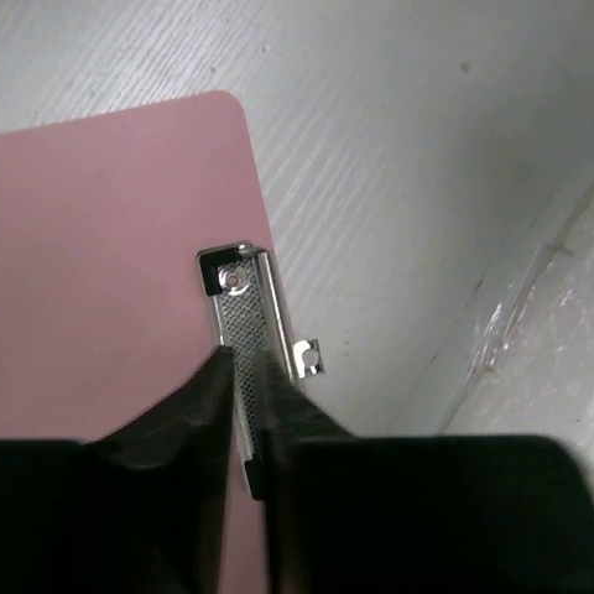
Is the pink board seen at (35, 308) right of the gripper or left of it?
left
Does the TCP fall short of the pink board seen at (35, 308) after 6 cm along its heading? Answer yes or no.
No
